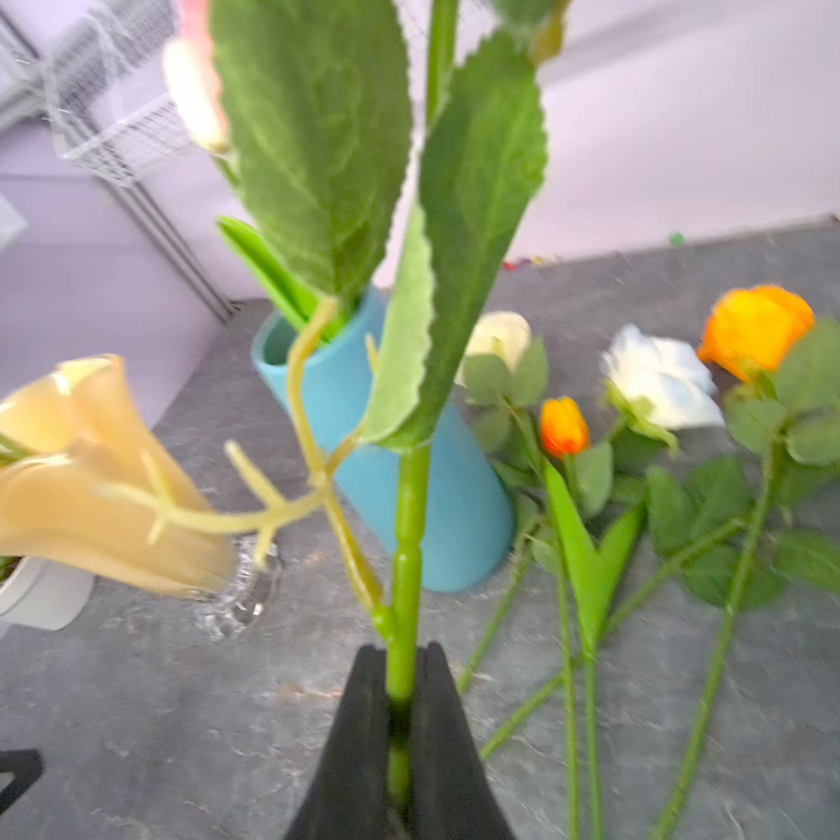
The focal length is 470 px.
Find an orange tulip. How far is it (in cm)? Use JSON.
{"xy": [563, 430], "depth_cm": 34.0}
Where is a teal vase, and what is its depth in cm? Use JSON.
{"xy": [470, 517], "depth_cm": 30.8}
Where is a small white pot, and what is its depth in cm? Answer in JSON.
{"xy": [40, 596], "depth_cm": 49.0}
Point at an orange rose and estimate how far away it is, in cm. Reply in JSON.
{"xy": [759, 322], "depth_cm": 31.7}
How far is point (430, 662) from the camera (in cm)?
8.7
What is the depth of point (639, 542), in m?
0.315
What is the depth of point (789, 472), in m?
0.283
